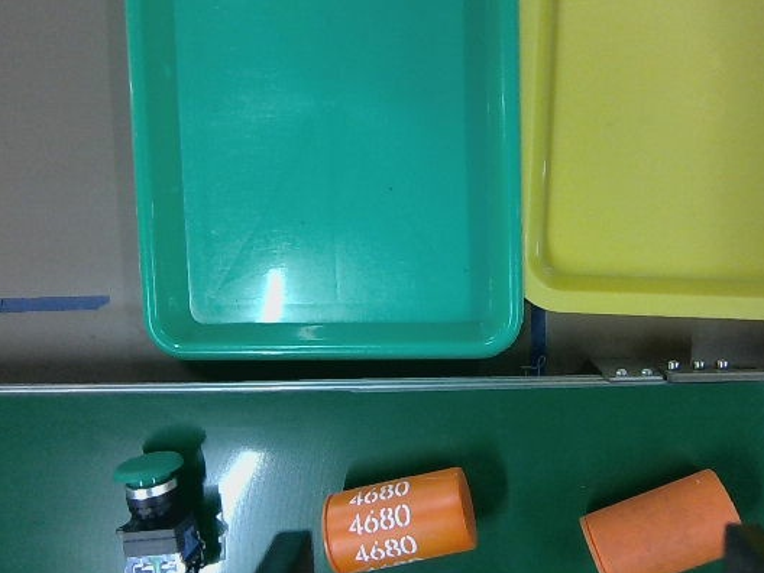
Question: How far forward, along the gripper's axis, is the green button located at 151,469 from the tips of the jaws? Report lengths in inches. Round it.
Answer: 9 in

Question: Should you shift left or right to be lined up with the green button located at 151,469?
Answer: Left

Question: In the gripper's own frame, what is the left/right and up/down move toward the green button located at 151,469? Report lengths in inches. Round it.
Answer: Left by 8 in, down by 3 in

